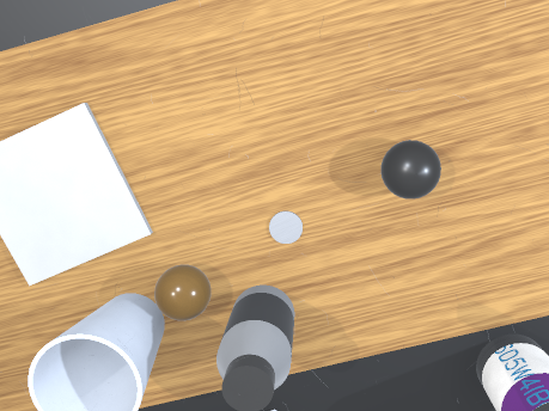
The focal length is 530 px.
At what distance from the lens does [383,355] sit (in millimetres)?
409

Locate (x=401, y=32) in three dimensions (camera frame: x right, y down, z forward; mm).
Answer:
(86, -117, 354)

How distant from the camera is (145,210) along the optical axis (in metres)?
0.395

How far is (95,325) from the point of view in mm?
338

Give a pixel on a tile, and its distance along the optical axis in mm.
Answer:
[56, 194], 391 mm

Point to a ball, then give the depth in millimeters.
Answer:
(410, 169), 335 millimeters

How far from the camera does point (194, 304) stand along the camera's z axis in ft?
1.213

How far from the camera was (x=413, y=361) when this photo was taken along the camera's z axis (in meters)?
0.408

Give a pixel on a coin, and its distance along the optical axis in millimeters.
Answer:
(286, 227), 388 millimeters

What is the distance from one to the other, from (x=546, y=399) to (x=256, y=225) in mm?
219

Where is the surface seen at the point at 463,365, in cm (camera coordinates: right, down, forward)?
(14.6, 12.3, 40.6)

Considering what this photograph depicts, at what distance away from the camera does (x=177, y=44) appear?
367 mm

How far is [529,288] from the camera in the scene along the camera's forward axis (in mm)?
388

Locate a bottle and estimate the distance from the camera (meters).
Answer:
[256, 348], 0.321 meters

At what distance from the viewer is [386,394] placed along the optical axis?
416mm

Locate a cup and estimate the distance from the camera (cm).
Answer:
[95, 372], 38.5 cm

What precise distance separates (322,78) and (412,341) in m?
0.209
